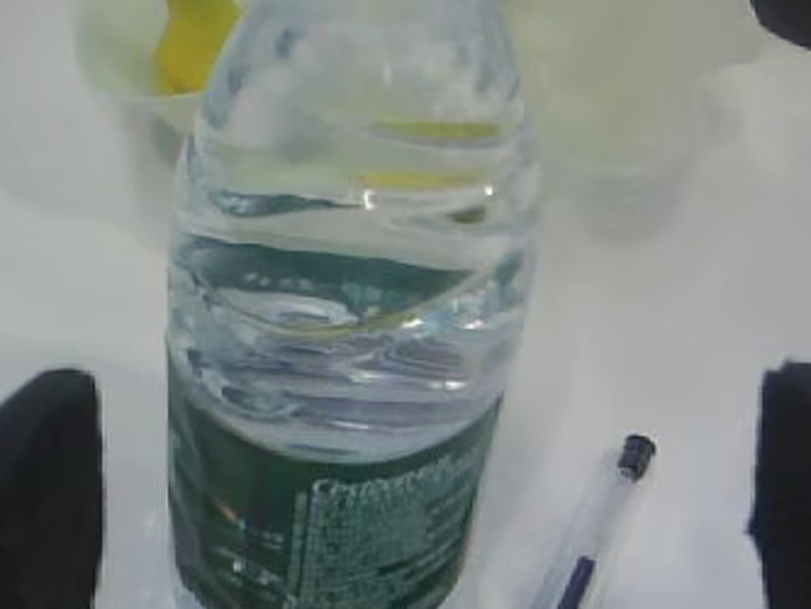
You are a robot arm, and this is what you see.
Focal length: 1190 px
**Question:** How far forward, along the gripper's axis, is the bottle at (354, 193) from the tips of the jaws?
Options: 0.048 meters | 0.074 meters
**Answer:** 0.048 meters

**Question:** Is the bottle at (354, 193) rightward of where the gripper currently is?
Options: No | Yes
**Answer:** No

